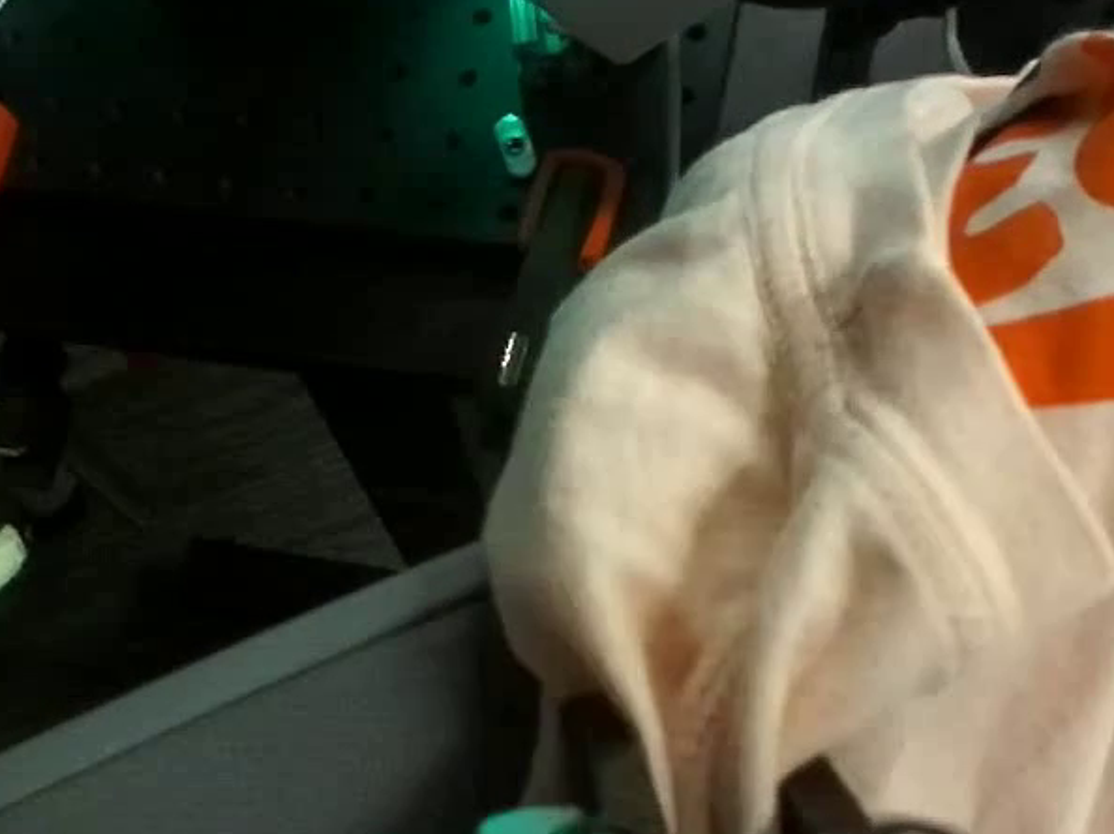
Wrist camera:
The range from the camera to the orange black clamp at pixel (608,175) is 0.458 m.
